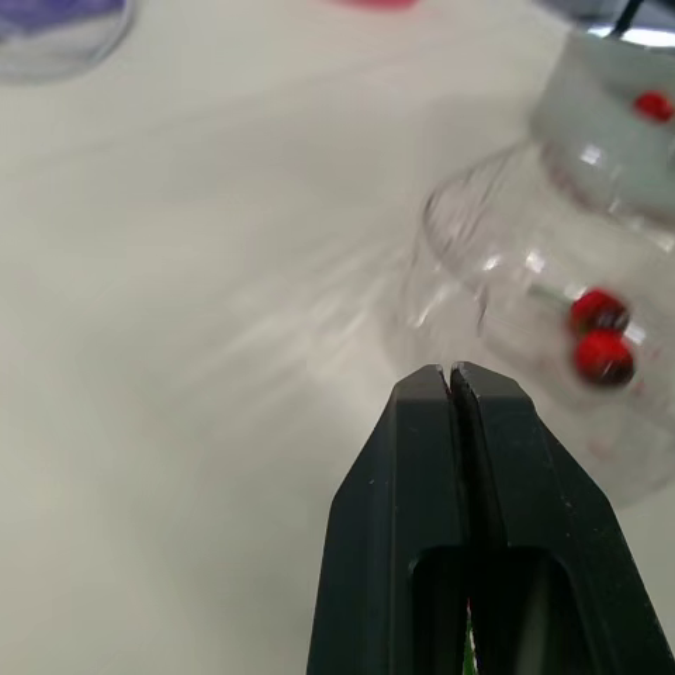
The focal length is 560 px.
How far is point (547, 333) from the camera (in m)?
0.317
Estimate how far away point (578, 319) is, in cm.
31.2
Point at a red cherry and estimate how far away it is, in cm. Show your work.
Pixel: (603, 362)
Edge pixels: (574, 359), (633, 359)
Size in pixels = 633 - 574 = 59 px
Physical size ≈ 3.0 cm
Distance = focal length * physical size / size in pixels = 560 * 3.0 / 59 = 28.5 cm
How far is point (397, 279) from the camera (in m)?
0.303
